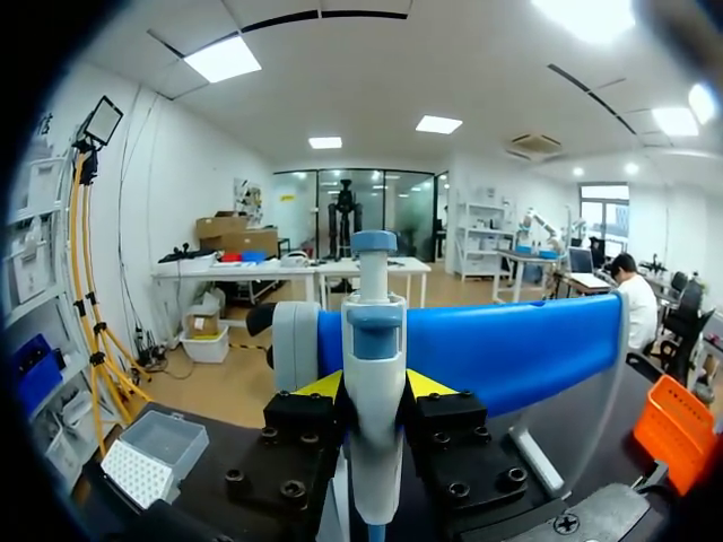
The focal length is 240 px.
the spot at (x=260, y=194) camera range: 14.5 ft
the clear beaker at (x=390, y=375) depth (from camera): No clear beaker in this image
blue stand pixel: (x=508, y=351)
